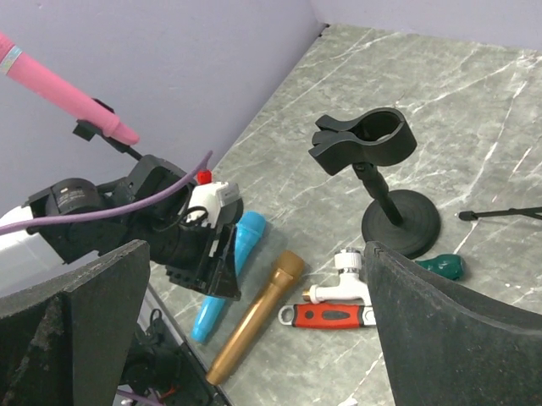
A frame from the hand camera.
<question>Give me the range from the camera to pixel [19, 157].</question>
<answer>~611 millimetres.</answer>
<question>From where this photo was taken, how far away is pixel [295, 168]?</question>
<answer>~693 millimetres.</answer>
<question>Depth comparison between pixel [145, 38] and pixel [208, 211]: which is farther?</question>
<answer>Pixel [145, 38].</answer>
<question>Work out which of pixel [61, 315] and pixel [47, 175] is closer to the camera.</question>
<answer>Pixel [61, 315].</answer>
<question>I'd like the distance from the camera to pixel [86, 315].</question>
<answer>~100 millimetres.</answer>
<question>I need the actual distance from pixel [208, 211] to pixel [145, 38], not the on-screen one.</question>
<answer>~373 millimetres.</answer>
